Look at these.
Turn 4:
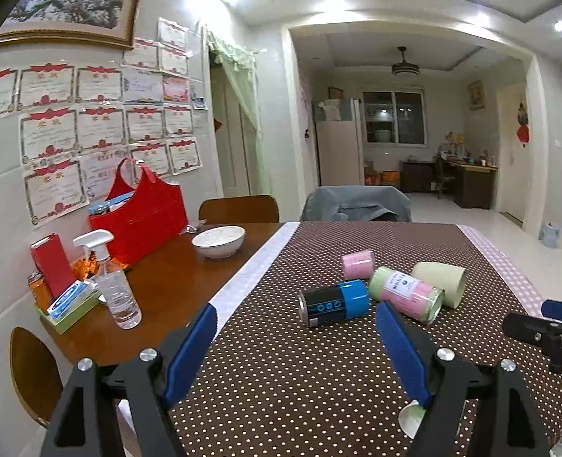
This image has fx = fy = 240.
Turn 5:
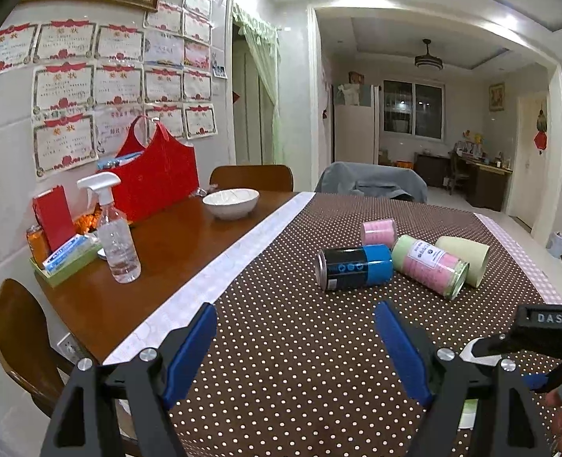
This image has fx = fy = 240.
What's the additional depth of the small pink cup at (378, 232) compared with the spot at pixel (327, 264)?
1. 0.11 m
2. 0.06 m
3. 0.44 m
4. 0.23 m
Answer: 1. 0.11 m
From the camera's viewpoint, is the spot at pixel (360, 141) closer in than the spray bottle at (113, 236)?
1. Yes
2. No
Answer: 2. No
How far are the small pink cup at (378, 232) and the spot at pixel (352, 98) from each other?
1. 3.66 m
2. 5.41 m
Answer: 1. 3.66 m
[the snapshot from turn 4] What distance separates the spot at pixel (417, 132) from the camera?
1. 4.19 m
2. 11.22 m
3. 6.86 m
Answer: 1. 4.19 m
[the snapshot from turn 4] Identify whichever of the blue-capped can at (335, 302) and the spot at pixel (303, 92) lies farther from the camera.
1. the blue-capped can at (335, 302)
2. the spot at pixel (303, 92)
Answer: 2. the spot at pixel (303, 92)
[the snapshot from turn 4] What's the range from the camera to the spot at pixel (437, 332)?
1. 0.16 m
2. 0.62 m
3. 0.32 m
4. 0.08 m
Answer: 3. 0.32 m
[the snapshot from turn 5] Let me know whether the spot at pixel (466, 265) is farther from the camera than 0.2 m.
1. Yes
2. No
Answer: 1. Yes
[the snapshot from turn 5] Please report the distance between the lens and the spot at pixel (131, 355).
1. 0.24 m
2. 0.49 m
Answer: 1. 0.24 m
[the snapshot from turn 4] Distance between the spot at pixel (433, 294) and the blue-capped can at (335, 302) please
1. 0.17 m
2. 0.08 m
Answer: 1. 0.17 m
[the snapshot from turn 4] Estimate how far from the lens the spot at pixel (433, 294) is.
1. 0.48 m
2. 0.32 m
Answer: 2. 0.32 m
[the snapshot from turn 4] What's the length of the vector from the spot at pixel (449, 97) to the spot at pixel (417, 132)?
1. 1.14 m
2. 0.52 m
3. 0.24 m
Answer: 1. 1.14 m
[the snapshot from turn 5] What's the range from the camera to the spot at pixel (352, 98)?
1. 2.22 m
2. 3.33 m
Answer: 2. 3.33 m
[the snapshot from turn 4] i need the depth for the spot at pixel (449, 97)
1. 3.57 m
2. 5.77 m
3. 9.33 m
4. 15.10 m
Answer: 1. 3.57 m
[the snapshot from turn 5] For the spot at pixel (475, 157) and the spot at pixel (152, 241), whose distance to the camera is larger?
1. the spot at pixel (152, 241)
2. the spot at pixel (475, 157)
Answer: 2. the spot at pixel (475, 157)
